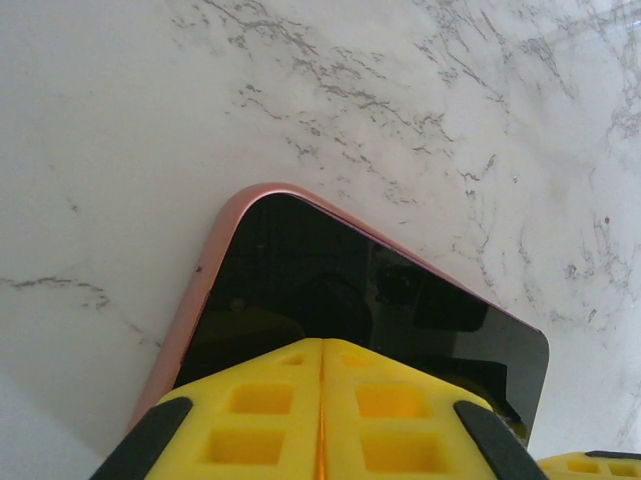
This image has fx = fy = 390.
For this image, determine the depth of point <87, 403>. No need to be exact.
8 centimetres

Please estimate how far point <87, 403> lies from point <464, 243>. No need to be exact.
13 centimetres

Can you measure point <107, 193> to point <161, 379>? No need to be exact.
4 centimetres

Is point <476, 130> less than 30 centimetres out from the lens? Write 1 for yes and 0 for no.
1

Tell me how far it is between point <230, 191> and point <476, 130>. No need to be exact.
11 centimetres

